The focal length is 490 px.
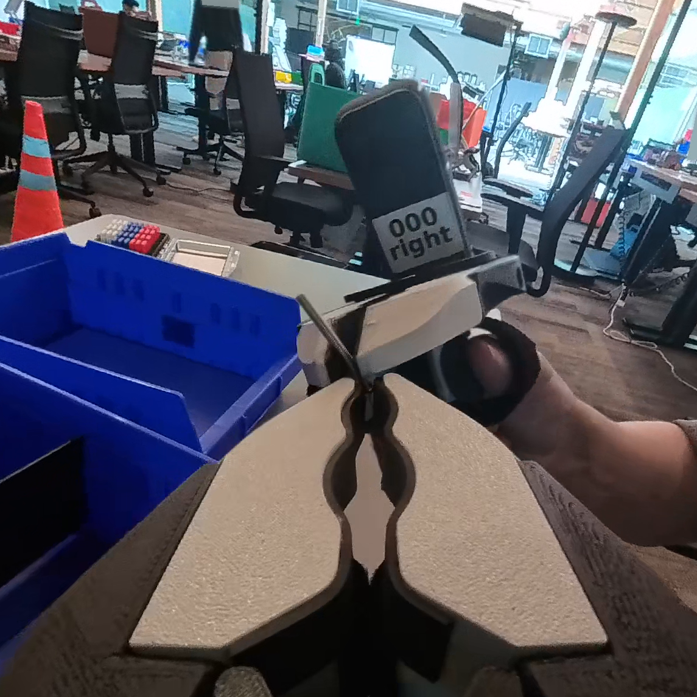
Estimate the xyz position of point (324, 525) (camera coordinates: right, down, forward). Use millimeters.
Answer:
(-4, 30, 78)

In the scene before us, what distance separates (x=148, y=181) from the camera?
423.3cm

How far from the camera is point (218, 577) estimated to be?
6.9cm

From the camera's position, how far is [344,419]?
10.7 centimetres

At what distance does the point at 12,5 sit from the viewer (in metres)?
4.862

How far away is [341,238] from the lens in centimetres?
328.0

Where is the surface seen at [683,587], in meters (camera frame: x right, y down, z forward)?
(0.957, 0.686, 1.259)

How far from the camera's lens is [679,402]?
2318 mm

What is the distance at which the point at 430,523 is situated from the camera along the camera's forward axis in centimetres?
7.7

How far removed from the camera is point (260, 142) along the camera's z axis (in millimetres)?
2430

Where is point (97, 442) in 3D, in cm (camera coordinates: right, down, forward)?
(-15.8, 6.3, 31.4)

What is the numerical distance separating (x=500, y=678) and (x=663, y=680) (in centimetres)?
2.0

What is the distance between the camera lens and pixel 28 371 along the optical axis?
1.220 ft
